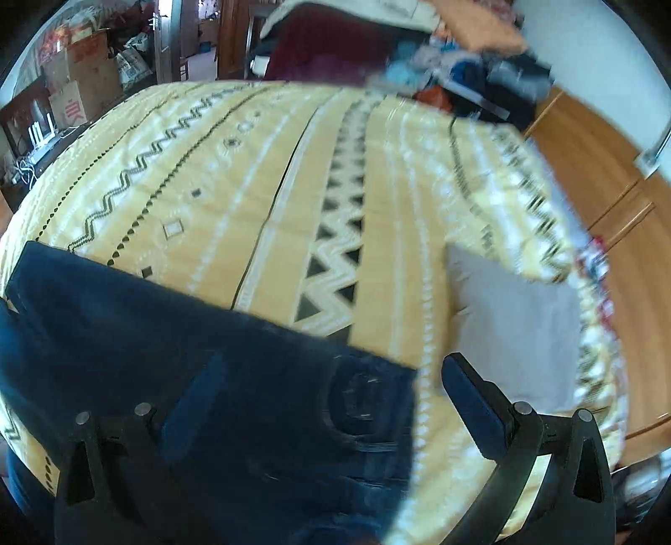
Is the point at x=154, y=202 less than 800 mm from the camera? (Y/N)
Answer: Y.
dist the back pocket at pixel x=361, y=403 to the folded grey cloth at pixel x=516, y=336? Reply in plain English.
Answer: Close to 311 mm.
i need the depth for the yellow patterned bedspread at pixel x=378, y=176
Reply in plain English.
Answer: It's roughly 590 mm from the lens.
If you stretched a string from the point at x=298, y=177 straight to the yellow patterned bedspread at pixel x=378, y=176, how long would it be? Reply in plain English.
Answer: Somewhere around 195 mm.
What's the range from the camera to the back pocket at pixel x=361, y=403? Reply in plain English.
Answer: It's roughly 327 mm from the lens.
